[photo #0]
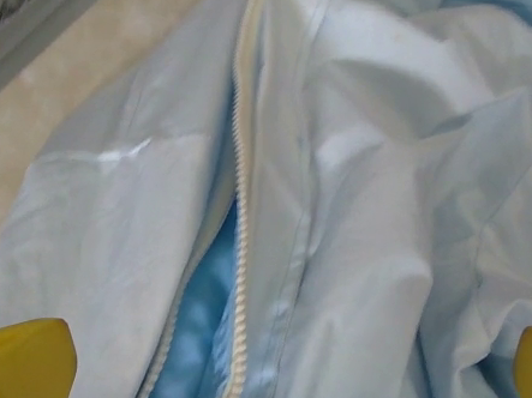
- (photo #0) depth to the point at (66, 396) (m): 0.098
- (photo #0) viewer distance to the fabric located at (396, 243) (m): 0.200
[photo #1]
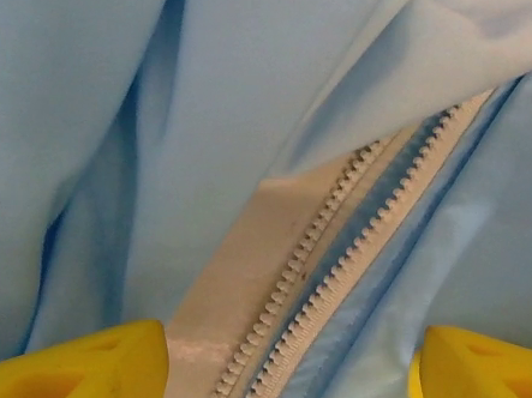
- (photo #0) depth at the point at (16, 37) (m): 0.381
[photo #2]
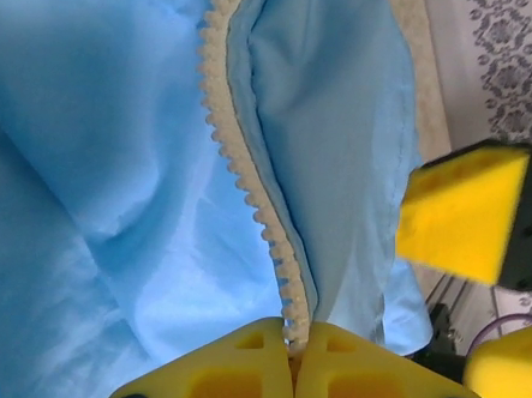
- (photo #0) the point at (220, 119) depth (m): 0.229
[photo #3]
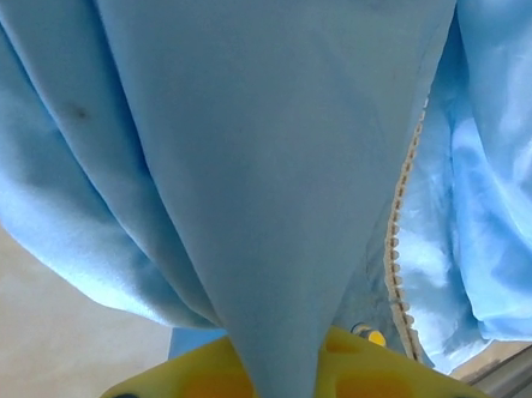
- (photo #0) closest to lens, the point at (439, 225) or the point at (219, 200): point at (219, 200)
